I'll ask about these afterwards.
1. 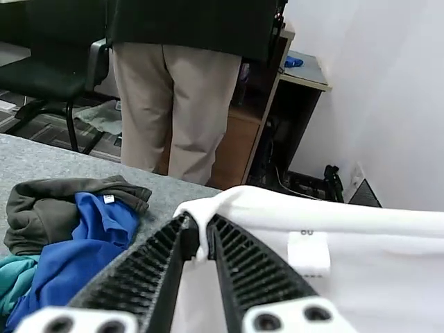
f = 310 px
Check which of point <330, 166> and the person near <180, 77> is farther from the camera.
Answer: point <330, 166>
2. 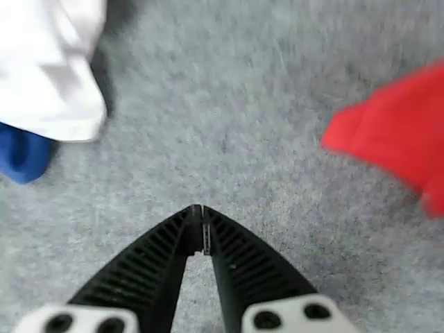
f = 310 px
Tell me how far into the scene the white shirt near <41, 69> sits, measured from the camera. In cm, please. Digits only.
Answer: 17.7
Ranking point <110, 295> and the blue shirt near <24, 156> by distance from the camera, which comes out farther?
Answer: blue shirt near <24, 156>
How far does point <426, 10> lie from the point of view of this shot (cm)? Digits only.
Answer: 19.8
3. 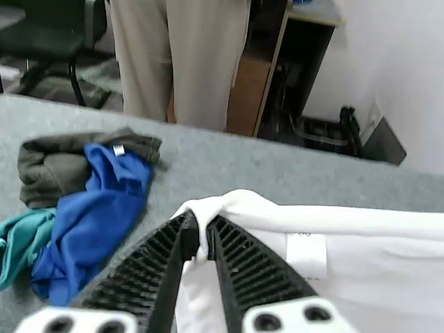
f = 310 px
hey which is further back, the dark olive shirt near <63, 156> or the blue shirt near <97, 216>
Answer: dark olive shirt
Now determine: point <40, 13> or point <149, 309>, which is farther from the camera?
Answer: point <40, 13>
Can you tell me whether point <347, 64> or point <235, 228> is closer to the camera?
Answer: point <235, 228>
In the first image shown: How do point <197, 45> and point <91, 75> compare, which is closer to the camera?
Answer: point <197, 45>
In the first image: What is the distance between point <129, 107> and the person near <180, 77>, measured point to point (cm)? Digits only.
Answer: 21.9
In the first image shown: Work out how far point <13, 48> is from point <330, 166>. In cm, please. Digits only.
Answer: 176.9
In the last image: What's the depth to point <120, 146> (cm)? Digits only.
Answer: 47.6
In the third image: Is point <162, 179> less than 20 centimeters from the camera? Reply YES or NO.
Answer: NO
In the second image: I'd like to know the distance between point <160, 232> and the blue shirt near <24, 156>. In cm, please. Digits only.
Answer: 14.3
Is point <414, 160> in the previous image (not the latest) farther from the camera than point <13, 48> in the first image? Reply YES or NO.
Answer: NO
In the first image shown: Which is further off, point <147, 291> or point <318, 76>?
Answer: point <318, 76>
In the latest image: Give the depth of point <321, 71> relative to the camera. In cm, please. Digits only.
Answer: 146.5
